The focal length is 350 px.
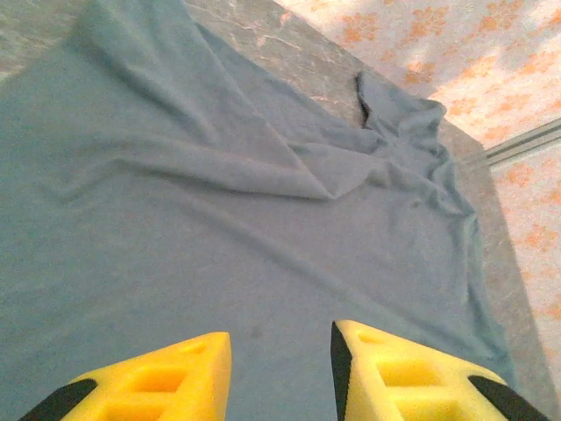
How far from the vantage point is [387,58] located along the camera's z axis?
0.53 m

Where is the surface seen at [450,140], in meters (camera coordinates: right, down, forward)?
(0.326, -0.132, 0.642)

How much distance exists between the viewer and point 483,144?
75.4cm

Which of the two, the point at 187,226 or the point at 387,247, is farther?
the point at 387,247

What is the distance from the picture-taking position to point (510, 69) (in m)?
0.56

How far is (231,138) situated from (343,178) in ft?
0.45

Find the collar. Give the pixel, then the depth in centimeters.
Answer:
(364,97), 48.9 centimeters

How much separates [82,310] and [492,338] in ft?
1.75

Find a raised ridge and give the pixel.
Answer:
[264,175]

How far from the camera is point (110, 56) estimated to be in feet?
0.88

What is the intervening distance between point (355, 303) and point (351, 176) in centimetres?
14.2

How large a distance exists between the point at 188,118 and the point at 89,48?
0.288 ft

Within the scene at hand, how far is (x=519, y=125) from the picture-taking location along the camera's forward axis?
0.69 m

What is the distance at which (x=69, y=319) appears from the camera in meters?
0.20

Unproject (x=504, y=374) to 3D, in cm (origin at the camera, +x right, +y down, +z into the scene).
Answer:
(32.1, 23.0, 48.0)

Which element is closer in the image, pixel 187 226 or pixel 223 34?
pixel 187 226

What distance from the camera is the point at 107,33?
0.27 meters

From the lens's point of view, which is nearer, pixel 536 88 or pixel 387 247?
pixel 387 247

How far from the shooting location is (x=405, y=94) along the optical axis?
57.9cm
